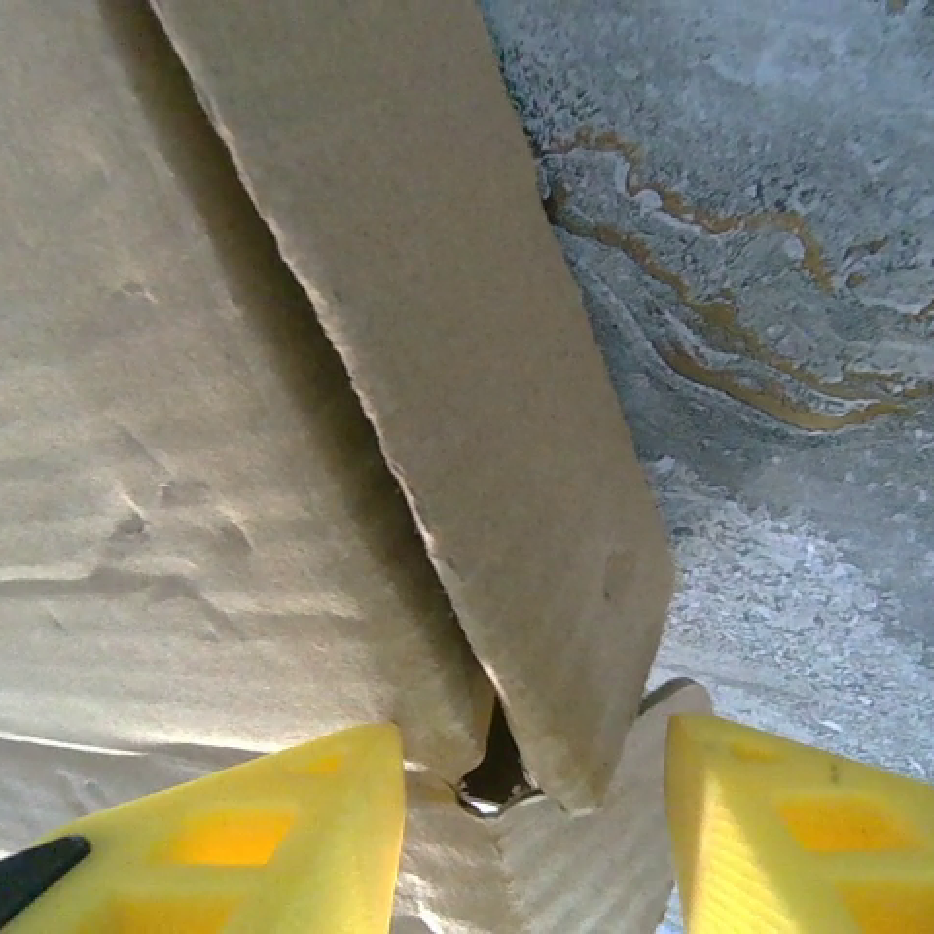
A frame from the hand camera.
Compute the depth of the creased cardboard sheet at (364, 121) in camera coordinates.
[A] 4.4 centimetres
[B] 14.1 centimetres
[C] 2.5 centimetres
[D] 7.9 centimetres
[D]
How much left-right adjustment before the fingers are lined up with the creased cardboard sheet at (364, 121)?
left by 1.8 centimetres
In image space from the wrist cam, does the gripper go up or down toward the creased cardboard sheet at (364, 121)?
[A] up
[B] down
[A]
